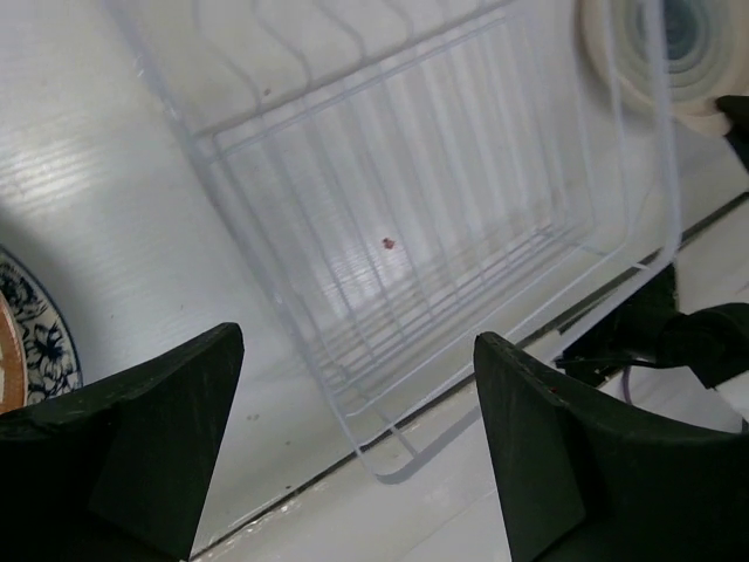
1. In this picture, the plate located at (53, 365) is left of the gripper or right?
Left, as far as I can tell.
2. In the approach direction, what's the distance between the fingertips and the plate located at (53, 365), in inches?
Something like 1.5 inches.
